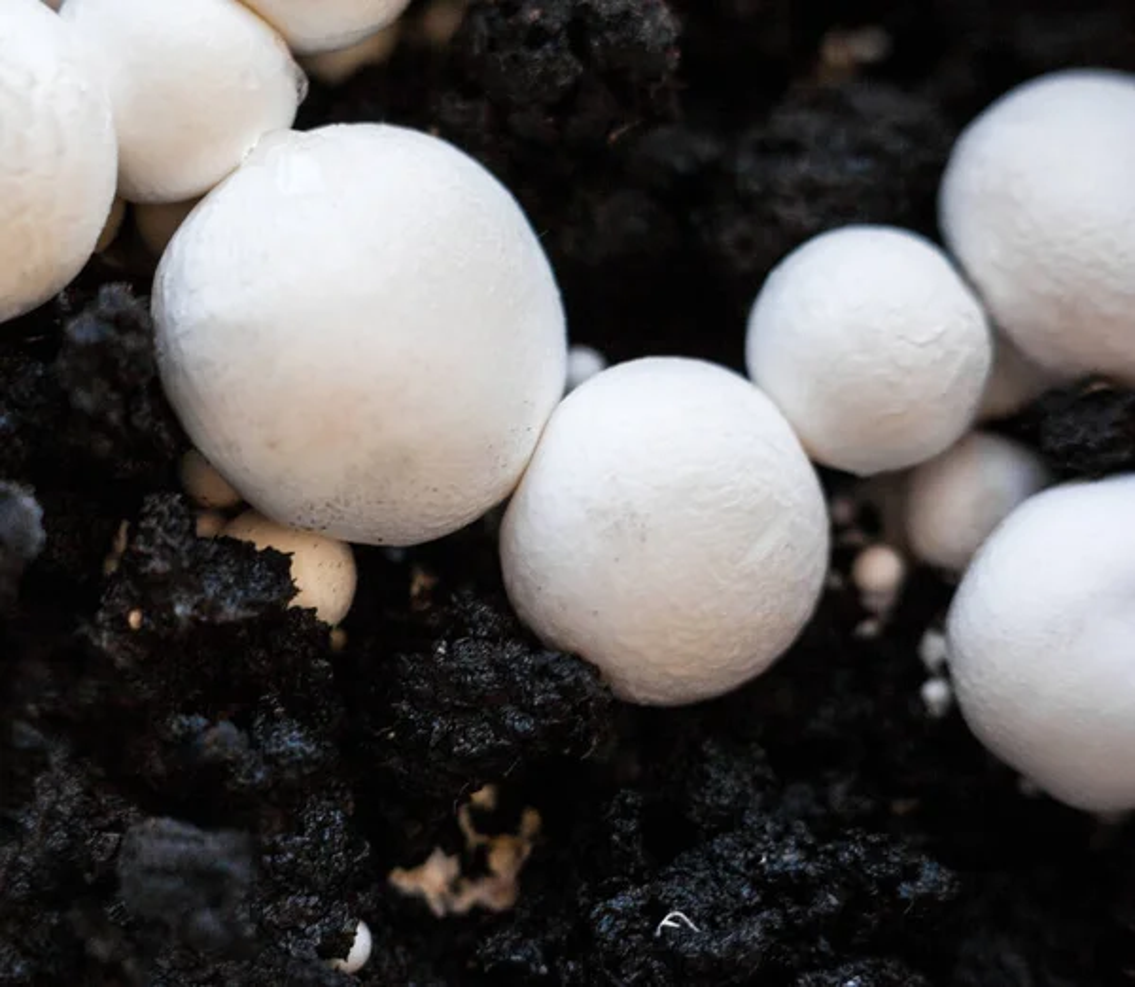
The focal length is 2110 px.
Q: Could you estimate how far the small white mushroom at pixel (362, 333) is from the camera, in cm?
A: 18.5 centimetres
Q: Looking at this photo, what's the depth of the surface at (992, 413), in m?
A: 0.215 metres
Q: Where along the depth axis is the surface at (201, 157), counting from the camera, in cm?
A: 19.1 centimetres
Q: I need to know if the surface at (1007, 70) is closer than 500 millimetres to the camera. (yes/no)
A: yes
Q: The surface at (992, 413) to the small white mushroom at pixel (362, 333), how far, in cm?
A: 6.9 centimetres
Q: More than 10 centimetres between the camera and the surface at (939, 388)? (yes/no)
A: yes
